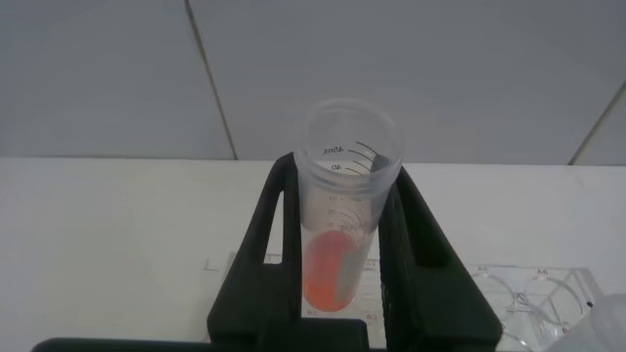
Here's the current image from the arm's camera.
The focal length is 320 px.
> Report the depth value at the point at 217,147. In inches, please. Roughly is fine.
16 in
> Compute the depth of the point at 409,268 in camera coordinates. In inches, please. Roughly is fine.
3 in
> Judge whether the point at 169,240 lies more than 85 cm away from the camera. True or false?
false
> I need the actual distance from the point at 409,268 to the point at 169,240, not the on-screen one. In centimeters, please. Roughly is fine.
32 cm
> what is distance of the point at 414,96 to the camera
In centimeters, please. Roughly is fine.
33 cm
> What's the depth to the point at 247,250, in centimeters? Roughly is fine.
8 cm
